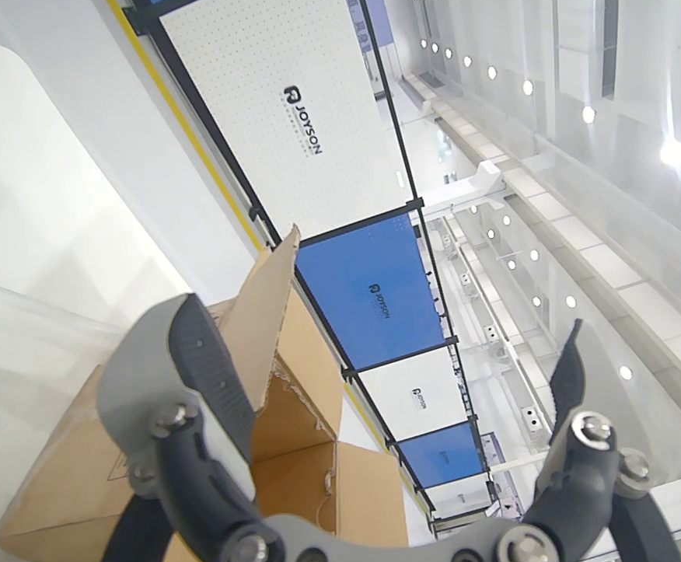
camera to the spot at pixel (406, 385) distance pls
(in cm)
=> 379.1 cm
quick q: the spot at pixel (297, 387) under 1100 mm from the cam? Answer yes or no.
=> yes
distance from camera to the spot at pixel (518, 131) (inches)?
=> 412.5 in
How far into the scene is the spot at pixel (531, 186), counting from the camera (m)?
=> 10.077 m
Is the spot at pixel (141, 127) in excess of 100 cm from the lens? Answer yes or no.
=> yes
